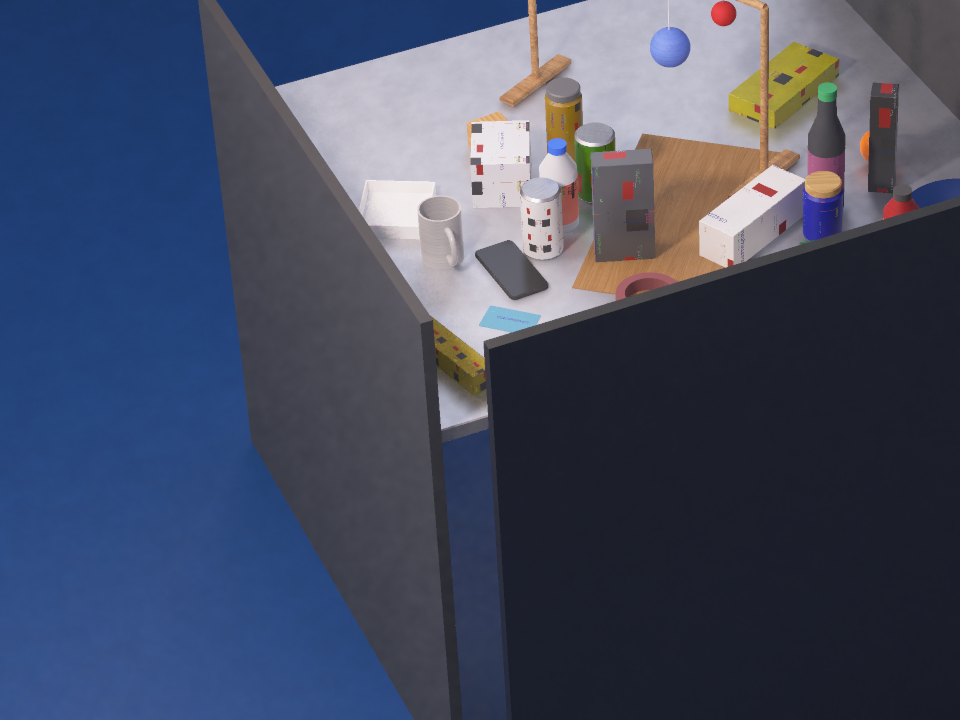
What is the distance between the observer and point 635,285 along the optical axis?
5407mm

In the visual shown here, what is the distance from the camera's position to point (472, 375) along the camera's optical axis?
205.51 inches

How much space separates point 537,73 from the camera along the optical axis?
5.863m

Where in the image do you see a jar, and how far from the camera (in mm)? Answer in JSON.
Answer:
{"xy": [563, 111], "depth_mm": 5622}

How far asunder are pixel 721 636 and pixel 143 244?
78.87 inches

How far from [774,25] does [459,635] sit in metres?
1.198

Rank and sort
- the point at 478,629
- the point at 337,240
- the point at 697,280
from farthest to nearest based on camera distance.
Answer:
the point at 478,629, the point at 337,240, the point at 697,280

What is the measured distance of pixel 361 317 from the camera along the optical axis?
210.40 inches

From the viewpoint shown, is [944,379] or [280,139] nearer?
[944,379]

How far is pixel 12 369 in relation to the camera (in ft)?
21.591

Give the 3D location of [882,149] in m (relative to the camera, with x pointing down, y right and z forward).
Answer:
(-0.340, 0.651, 5.538)

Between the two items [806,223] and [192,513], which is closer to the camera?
[806,223]

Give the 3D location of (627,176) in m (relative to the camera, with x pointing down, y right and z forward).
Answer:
(-0.288, 0.232, 5.377)

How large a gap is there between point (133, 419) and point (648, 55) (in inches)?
49.22

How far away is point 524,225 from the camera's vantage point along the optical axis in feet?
17.939

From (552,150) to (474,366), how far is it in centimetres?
43.4

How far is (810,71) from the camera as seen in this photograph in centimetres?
581.0

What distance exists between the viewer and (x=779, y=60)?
584.0cm

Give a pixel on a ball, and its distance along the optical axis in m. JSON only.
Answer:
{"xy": [670, 47], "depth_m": 5.580}
